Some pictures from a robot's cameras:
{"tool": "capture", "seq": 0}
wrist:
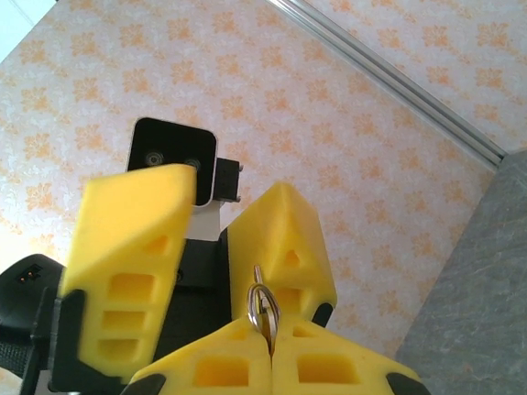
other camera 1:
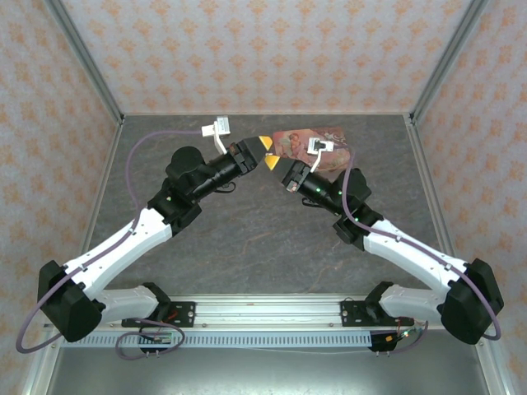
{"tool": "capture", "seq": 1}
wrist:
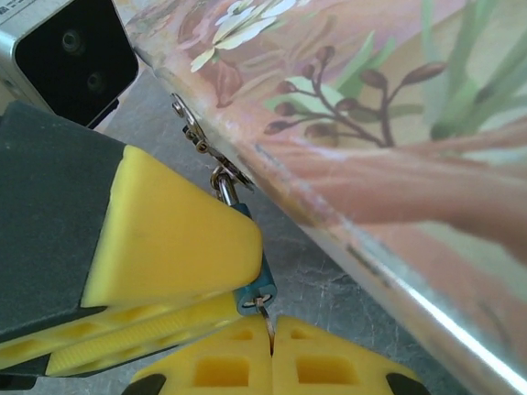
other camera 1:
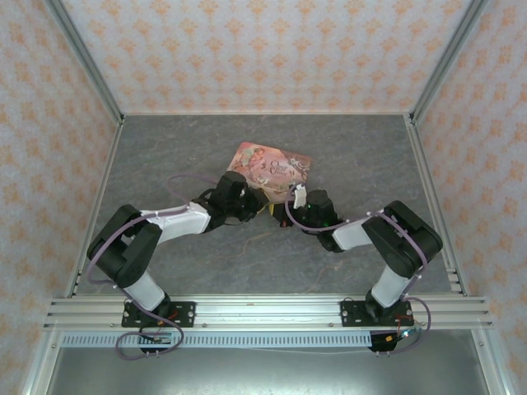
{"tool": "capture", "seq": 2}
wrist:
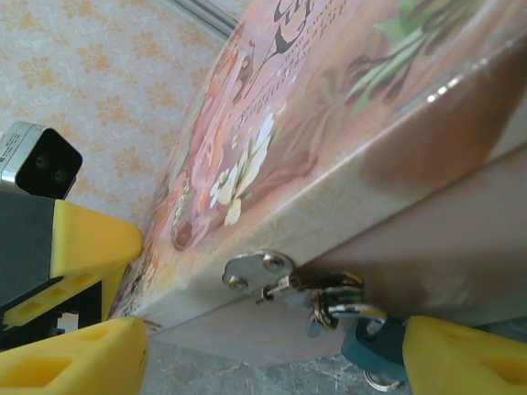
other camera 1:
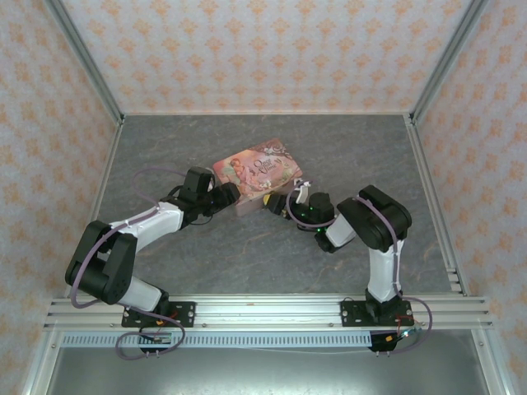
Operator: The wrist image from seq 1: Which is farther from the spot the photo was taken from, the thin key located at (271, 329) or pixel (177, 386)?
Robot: The thin key located at (271, 329).
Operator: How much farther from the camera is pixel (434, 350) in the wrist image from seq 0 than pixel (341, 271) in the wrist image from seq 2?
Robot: 19.3 inches.
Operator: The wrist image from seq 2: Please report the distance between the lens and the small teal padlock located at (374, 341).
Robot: 4.1 inches.
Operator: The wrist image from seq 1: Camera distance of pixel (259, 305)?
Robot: 3.8 inches.
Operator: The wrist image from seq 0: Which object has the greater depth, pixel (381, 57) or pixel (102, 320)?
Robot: Pixel (381, 57).
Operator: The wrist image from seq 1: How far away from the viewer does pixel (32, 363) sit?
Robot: 3.7 inches.
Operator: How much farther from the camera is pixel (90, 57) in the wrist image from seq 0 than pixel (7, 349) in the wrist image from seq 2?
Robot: 21.4 inches.
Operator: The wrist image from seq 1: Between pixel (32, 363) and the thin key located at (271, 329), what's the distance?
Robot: 2.5 inches.
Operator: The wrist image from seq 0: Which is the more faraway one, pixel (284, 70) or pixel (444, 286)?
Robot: Pixel (284, 70).
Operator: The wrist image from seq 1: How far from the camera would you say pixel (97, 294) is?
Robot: 2.5 inches.
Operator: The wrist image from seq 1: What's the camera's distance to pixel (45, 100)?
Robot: 4.9 inches.
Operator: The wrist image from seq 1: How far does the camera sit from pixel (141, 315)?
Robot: 3.1 inches.
